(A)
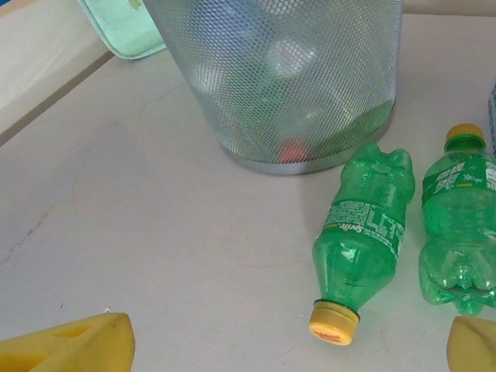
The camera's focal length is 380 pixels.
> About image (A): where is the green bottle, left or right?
Right.
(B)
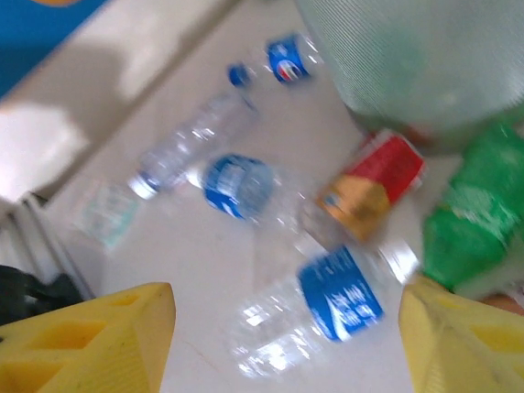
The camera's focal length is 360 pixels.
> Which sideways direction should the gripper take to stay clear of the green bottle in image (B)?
Left.
